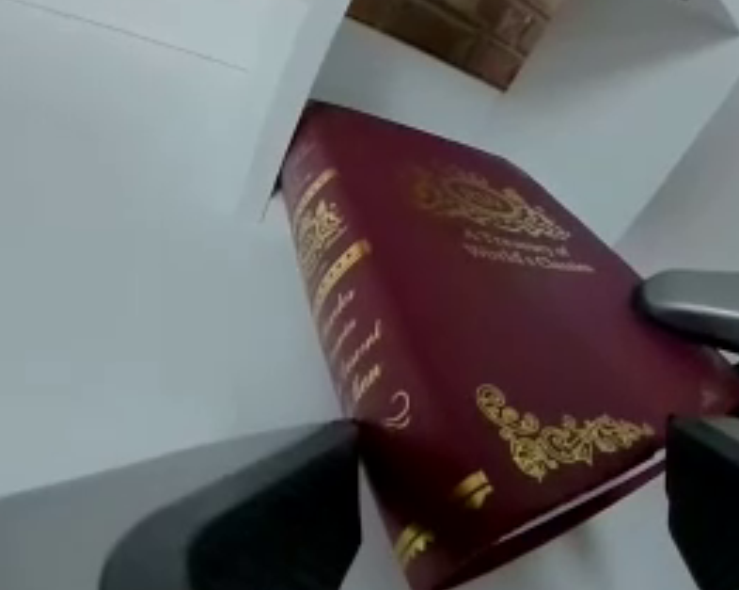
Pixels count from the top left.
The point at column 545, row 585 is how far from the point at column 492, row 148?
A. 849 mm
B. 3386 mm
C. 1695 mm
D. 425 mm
D
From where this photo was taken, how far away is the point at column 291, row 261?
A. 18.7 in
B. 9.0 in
B
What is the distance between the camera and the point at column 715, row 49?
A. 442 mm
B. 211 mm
B
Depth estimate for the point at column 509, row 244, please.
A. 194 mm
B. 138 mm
B
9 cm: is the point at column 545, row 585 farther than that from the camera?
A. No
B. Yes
B
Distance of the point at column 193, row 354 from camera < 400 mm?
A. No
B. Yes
B
